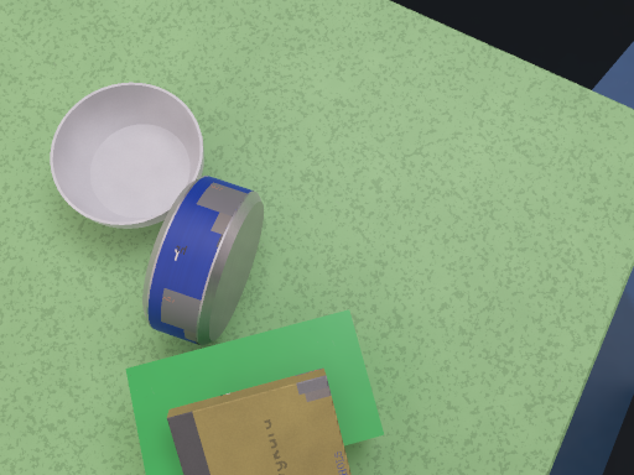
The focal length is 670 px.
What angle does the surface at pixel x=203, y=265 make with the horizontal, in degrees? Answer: 13
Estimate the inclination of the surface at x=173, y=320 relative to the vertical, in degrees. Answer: 30
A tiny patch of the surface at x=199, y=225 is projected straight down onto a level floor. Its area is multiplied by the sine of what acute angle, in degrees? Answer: 79
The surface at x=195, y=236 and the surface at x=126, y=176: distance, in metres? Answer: 0.111
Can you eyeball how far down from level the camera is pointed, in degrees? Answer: 75
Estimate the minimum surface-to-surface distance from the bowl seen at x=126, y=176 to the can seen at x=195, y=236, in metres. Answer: 0.007
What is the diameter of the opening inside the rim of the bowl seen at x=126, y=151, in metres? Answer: 0.082
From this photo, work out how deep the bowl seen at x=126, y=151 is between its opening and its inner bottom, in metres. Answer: 0.029
